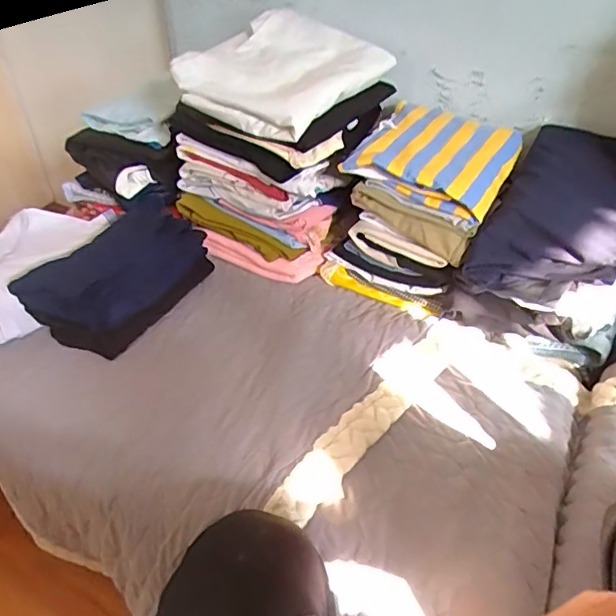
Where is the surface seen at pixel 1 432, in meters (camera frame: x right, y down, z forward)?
(-0.392, 0.159, 0.670)

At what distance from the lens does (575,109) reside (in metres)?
0.77

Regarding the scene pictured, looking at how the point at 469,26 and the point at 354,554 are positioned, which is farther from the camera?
the point at 469,26

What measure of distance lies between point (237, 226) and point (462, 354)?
1.269 ft

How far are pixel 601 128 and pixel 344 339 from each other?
1.641 ft

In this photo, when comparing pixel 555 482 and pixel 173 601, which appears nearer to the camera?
pixel 173 601

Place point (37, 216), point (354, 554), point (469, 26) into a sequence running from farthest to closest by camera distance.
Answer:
point (37, 216)
point (469, 26)
point (354, 554)

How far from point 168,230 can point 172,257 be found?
4.2cm

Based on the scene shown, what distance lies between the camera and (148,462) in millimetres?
571

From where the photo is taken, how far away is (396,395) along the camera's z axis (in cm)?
64.0

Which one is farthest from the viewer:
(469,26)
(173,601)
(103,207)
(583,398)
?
(103,207)

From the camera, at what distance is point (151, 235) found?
78.0cm

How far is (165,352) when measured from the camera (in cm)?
70.5

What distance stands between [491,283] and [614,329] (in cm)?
19.2

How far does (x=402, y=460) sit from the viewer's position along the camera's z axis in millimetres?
579

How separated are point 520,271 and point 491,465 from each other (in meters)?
0.25

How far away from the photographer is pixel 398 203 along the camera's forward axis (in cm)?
73.9

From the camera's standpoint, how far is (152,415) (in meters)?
0.62

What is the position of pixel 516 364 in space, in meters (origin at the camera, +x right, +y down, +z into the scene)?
(0.271, 0.073, 0.681)

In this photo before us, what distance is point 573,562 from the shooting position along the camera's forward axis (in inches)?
20.38

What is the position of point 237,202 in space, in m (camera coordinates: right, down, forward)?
(-0.110, -0.164, 0.817)

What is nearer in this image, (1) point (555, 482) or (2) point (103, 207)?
(1) point (555, 482)

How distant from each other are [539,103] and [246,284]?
20.95 inches
